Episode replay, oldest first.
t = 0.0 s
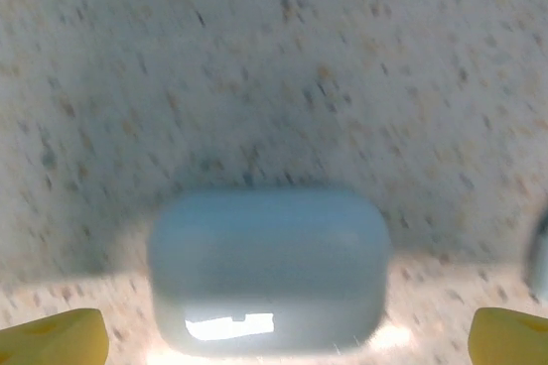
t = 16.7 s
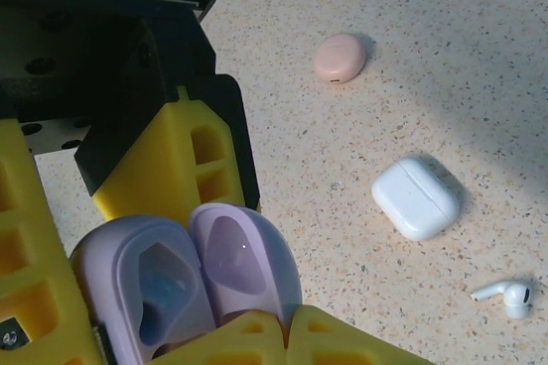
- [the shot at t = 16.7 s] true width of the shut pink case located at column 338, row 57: 48 mm.
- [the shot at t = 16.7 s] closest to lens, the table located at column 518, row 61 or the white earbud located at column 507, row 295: The white earbud.
